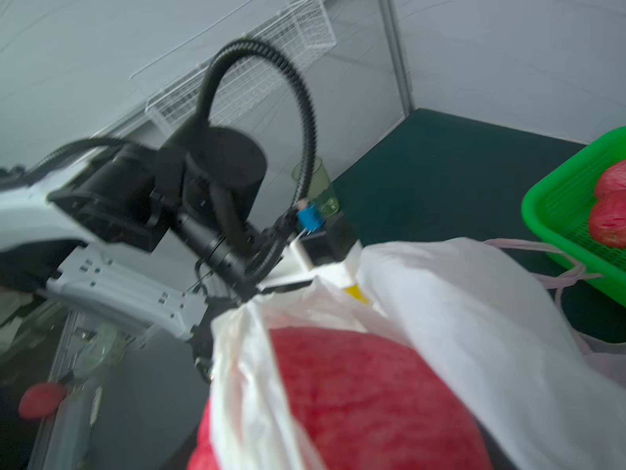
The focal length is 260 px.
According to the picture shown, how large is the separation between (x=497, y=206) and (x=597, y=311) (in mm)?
224

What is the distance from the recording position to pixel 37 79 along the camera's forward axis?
0.484 metres

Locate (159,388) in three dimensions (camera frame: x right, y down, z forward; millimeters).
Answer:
(-334, 312, 606)

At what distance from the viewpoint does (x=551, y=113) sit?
524mm

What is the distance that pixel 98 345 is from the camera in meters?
0.720

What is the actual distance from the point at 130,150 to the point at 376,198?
532 millimetres

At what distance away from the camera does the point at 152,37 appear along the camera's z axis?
51.7cm

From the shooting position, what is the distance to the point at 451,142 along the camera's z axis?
2.207 feet

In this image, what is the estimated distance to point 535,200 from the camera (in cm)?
36.9

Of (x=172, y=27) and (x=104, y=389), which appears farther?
(x=104, y=389)

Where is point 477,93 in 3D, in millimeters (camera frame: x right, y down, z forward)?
(421, -336, 636)

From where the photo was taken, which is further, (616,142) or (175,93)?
(175,93)

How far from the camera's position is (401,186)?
654mm

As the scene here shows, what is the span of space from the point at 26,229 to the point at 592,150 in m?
0.745

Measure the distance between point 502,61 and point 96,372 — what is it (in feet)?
3.928

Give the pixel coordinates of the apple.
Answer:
[358,403]

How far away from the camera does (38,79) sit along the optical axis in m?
0.484

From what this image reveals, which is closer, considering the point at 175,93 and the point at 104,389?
the point at 175,93
